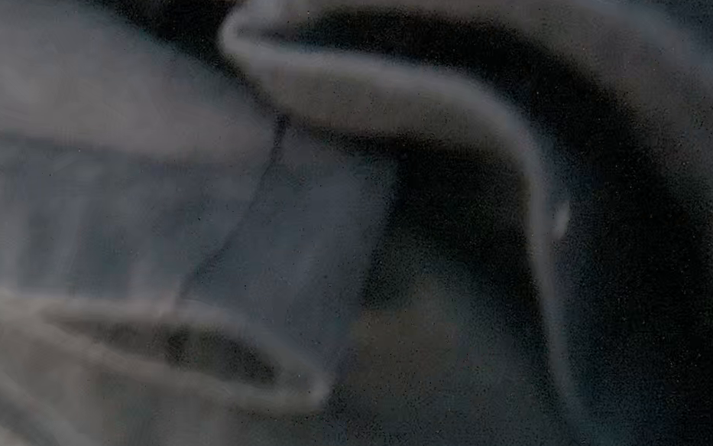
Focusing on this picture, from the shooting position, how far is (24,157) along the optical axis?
7.0cm

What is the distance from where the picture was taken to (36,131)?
0.236 ft

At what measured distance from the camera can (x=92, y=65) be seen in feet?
0.238

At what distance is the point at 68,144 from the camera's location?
0.238 feet
